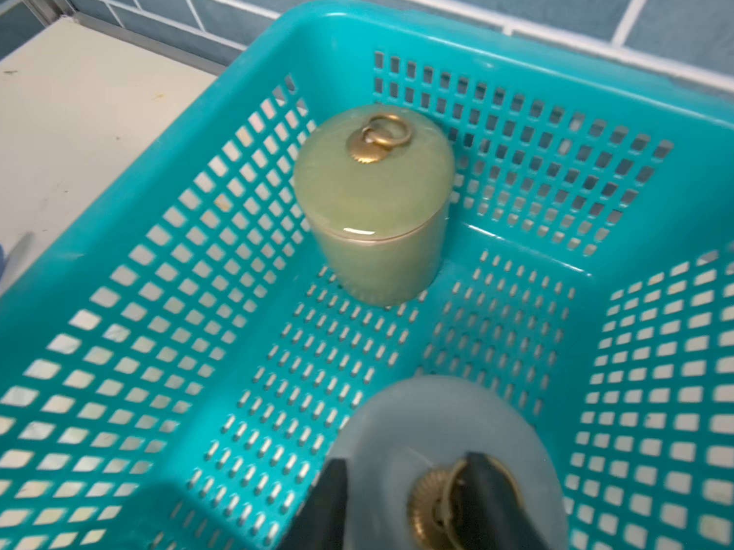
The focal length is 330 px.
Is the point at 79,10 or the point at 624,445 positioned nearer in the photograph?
the point at 624,445

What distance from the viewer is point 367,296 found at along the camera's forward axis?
216 millimetres

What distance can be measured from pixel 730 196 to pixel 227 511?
303 millimetres

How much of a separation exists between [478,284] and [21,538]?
0.858ft

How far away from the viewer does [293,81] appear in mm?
196

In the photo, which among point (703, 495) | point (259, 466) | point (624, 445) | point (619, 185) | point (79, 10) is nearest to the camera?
point (703, 495)

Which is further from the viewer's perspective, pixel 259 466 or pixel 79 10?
pixel 79 10

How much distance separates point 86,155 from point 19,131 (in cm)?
8.7

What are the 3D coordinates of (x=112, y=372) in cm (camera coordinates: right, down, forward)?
(-11.9, 4.3, 16.6)

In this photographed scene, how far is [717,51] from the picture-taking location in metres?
0.162

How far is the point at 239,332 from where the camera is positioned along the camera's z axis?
0.219m

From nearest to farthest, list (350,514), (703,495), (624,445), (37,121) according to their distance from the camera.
(350,514) → (703,495) → (624,445) → (37,121)

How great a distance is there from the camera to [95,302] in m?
0.146

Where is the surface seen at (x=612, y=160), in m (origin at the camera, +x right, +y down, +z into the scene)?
(0.135, -0.059, 0.169)

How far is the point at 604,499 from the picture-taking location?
14.3 cm

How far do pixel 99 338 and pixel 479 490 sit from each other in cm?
16.5

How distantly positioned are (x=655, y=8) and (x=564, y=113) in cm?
7.6

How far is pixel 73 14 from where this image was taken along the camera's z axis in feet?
1.472

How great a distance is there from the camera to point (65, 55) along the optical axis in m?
0.410

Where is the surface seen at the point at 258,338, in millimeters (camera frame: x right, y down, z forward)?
(-72, 40, 229)

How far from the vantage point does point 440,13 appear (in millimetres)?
237

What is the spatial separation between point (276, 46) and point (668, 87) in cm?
19.8

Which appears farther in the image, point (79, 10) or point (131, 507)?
point (79, 10)
